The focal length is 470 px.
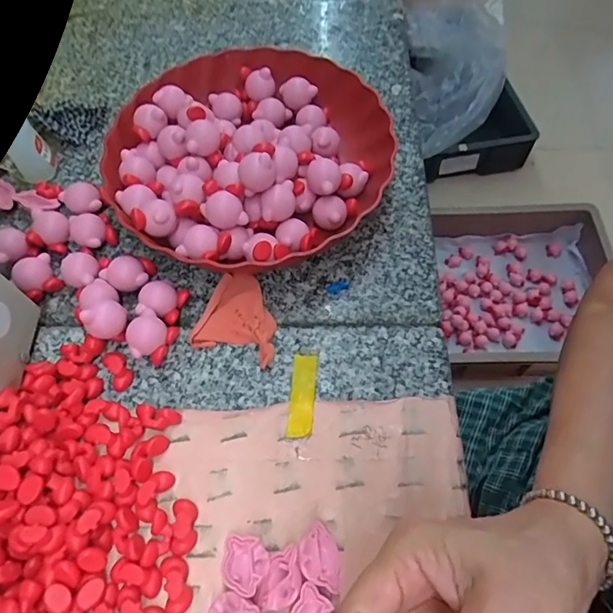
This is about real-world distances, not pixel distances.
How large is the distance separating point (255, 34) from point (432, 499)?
0.55 m

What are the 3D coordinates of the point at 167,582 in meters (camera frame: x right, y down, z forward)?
(-0.081, 0.161, 0.276)

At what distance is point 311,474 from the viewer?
31.2 cm

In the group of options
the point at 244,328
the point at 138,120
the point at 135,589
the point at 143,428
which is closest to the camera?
the point at 135,589

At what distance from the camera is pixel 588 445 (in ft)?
0.85

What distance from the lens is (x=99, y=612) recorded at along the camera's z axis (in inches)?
10.66

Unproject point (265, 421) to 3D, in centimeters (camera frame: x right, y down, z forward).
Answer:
(-2.9, 8.0, 33.2)

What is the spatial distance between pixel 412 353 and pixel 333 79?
28.2cm

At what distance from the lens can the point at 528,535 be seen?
0.713 feet

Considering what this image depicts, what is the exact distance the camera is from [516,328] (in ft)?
3.81

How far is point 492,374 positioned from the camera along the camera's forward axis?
1051 millimetres

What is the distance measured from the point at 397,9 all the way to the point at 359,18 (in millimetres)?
49

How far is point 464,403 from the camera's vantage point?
0.43m

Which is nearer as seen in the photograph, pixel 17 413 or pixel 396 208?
pixel 17 413

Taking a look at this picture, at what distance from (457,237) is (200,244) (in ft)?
3.34

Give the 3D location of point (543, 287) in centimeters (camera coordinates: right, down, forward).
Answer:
(60.4, -4.7, 121.1)

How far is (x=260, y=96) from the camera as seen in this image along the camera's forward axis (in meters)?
0.48

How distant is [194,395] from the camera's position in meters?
0.35

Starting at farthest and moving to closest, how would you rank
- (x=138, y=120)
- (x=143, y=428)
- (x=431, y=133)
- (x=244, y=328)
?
(x=431, y=133) → (x=138, y=120) → (x=244, y=328) → (x=143, y=428)

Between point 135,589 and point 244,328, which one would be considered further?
point 244,328

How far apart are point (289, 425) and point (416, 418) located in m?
0.09

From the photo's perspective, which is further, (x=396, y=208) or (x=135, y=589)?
(x=396, y=208)

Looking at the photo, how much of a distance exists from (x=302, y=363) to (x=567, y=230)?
1.15 m
